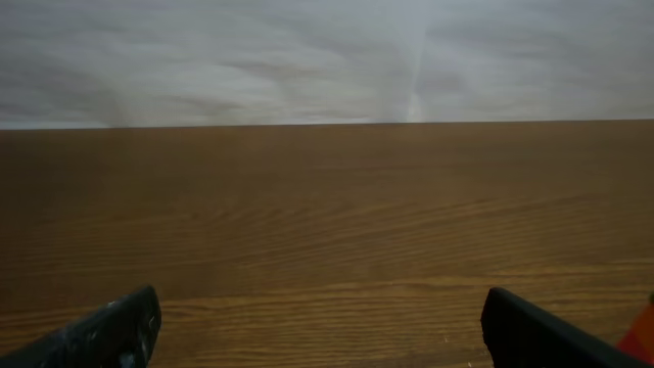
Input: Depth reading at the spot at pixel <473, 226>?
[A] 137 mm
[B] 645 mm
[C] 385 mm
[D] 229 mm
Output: [C] 385 mm
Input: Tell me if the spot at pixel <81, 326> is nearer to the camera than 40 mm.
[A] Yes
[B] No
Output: [B] No
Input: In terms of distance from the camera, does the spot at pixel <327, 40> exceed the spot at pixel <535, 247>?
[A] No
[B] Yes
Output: [B] Yes
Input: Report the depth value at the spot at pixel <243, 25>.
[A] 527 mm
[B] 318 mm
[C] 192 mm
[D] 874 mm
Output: [A] 527 mm
